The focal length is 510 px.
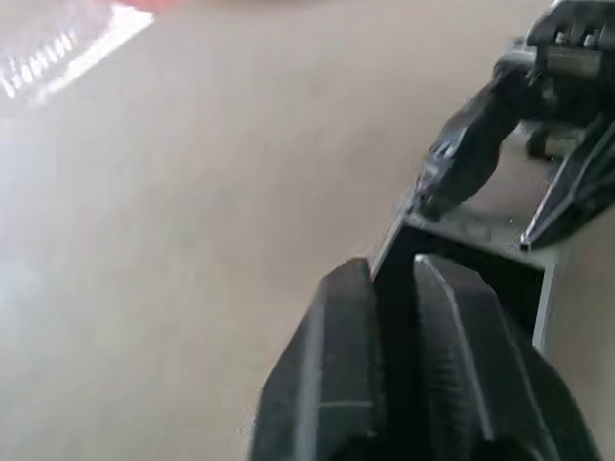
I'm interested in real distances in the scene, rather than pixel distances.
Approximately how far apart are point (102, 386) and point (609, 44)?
0.624ft

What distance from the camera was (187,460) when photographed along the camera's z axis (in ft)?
0.434

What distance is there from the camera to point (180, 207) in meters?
0.203

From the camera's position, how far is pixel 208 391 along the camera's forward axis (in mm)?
146

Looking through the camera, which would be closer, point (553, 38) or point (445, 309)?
point (445, 309)

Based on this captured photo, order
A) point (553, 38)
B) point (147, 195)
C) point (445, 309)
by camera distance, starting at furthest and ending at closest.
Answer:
point (147, 195) → point (553, 38) → point (445, 309)

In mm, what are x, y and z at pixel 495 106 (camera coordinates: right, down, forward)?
(69, -46, 184)

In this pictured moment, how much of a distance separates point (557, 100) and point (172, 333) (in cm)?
15.7

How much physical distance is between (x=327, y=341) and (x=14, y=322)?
13.3 centimetres

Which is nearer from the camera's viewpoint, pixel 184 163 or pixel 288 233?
pixel 288 233

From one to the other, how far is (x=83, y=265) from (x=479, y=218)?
142 millimetres

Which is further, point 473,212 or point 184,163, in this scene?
point 184,163

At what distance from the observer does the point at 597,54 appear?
0.163 metres

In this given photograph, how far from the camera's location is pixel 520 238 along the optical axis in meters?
0.175

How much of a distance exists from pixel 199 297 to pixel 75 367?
41mm

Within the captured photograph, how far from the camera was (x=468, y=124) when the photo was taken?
0.608ft

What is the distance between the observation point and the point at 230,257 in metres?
0.184

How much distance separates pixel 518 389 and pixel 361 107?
0.205m

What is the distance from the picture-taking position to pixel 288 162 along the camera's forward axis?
0.726 ft

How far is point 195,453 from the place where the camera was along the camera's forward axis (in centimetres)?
13.3

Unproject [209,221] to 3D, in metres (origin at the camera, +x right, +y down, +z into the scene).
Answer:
(-0.037, -0.003, 0.197)

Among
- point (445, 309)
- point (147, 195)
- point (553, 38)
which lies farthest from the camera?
point (147, 195)

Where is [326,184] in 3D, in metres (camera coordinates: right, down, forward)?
(0.008, -0.019, 0.210)
